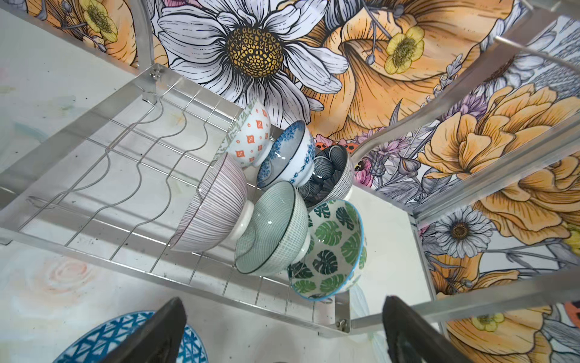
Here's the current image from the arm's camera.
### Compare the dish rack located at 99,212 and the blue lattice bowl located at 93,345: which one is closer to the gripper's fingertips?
the blue lattice bowl

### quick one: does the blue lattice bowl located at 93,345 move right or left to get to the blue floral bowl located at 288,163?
right

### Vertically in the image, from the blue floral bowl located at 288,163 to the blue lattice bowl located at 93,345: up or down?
down

